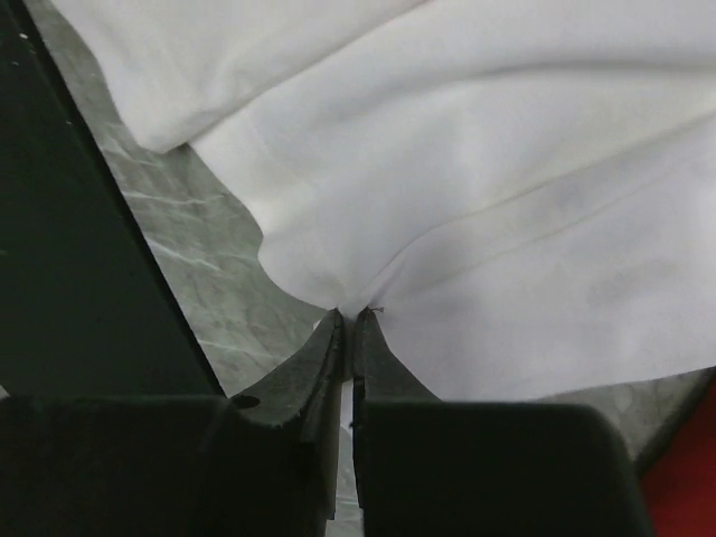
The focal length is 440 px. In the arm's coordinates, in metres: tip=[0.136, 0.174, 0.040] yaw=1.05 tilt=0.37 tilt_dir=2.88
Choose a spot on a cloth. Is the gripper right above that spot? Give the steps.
Cloth: at (486, 170)
Where the gripper would land: (358, 287)
Gap right in the image: about 0.043 m
Gap up in the image: about 0.046 m
Image right, in the arm's axes = (cos(yaw), sin(yaw)) = (cos(1.05), sin(1.05)) = (0.498, 0.867)
Image up, in the arm's axes = (-sin(yaw), cos(yaw)) = (-0.867, 0.498)
Move = gap right * image right + gap up * image up = 0.043 * (0.498, 0.867) + 0.046 * (-0.867, 0.498) = (-0.018, 0.060) m
Target = tip + move = (0.136, 0.174) + (-0.018, 0.060) = (0.118, 0.234) m
Length of the move = sqrt((-0.018)^2 + 0.060^2) = 0.063 m
Lined up (within 0.02 m)? 0.063 >= 0.02, so no
